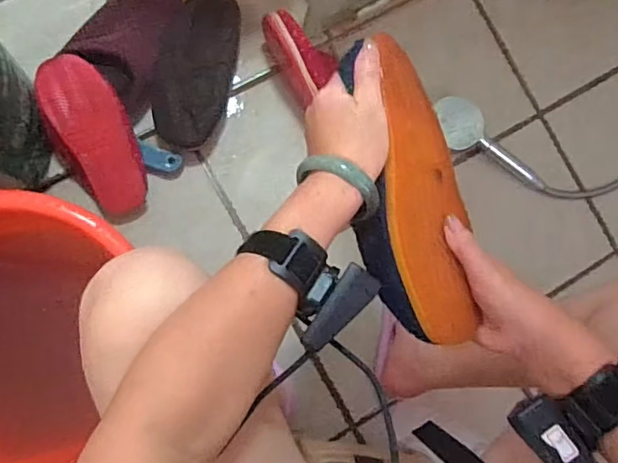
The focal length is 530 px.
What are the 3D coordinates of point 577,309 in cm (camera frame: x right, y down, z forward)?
(31.1, 9.0, 61.4)

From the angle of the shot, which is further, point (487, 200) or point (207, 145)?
point (487, 200)

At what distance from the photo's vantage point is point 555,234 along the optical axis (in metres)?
0.97

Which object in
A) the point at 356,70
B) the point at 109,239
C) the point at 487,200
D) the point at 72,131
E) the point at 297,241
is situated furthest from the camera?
the point at 487,200

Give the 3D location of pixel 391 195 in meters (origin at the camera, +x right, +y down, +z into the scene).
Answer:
(0.065, -0.028, 0.414)

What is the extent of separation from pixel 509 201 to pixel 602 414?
61.4 cm

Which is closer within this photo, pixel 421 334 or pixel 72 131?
pixel 421 334

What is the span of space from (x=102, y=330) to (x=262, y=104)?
62.3cm

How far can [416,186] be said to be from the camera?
422mm

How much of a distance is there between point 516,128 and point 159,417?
2.917ft

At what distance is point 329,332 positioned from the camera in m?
0.38

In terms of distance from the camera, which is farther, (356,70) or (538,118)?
(538,118)

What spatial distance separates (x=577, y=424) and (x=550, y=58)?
2.689ft

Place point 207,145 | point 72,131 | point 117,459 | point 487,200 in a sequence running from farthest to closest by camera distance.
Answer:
point 487,200 > point 207,145 > point 72,131 > point 117,459

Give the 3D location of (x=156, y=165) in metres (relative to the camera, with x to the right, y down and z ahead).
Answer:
(-0.242, -0.105, 0.840)

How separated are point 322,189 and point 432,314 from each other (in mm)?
135

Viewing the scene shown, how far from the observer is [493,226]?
969mm

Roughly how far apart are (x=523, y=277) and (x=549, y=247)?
0.07 meters

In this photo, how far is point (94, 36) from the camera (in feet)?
2.57

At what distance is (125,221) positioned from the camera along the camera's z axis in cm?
83.9

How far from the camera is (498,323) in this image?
0.44 metres

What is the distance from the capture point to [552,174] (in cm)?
100.2

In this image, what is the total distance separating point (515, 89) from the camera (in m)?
0.99
